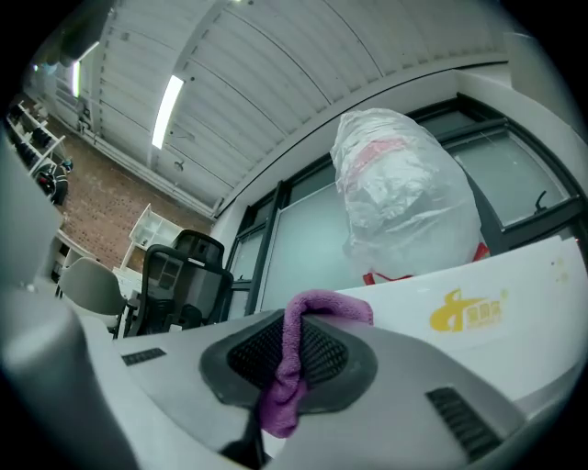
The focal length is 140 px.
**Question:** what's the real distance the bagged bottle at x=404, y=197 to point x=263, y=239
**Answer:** ~1.443 m

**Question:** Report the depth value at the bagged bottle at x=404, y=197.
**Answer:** ~0.148 m

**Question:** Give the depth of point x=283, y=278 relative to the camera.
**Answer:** ~1.171 m

